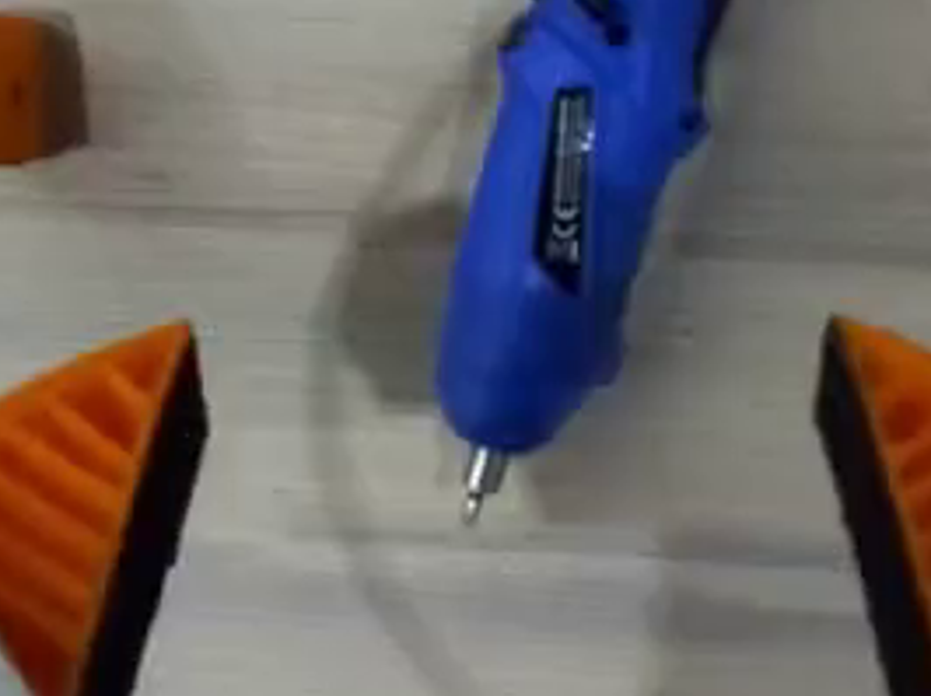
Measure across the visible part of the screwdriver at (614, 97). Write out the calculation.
Physical size ≈ 5.4 cm
Endpoints: (498, 71), (706, 119)
Apparent size = √((706 − 498)² + (119 − 71)²) = 213 px
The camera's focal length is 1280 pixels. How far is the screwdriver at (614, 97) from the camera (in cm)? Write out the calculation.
Distance = focal length × physical size ÷ apparent size = 1280 × 5.4 ÷ 213 = 32.5 cm
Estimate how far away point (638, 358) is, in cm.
36.1
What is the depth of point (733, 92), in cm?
34.9
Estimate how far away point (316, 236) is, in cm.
36.1
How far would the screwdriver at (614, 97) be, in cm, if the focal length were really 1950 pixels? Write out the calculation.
Distance = focal length × physical size ÷ apparent size = 1950 × 5.4 ÷ 213 = 49.4 cm
